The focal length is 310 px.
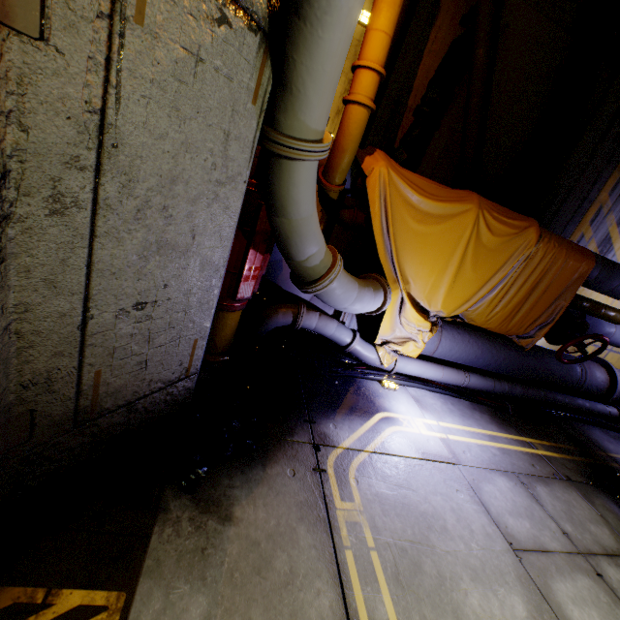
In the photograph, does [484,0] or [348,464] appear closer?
[348,464]

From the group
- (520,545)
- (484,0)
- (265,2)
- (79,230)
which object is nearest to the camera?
(79,230)

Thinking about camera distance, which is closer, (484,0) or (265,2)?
(265,2)

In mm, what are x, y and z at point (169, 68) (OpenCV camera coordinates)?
(-548, -940, 1205)

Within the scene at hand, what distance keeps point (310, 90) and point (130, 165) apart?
0.97 meters

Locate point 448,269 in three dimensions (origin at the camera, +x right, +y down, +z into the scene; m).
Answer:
(1.78, -0.52, 3.99)

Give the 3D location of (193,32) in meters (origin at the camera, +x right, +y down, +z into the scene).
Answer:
(-0.46, -1.09, 1.22)

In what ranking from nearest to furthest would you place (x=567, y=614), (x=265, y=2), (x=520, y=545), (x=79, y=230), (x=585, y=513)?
(x=79, y=230)
(x=265, y=2)
(x=567, y=614)
(x=520, y=545)
(x=585, y=513)

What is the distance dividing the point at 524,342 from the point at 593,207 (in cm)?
282

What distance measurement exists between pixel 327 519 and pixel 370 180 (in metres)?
3.05

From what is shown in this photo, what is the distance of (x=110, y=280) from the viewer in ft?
4.62

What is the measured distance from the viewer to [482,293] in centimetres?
428

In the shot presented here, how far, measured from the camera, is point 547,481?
10.8 ft

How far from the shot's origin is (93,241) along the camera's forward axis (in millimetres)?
1266

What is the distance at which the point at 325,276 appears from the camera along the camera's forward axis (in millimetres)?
2516

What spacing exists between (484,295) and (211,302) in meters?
3.99

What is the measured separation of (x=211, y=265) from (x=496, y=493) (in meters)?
3.18

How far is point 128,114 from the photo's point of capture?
45.7 inches

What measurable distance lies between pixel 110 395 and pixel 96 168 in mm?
1203

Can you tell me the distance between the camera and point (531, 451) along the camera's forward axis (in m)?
3.70

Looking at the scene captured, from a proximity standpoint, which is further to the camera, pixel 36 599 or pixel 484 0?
pixel 484 0

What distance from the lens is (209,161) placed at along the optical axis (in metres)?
1.57

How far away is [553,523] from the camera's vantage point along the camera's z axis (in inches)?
108
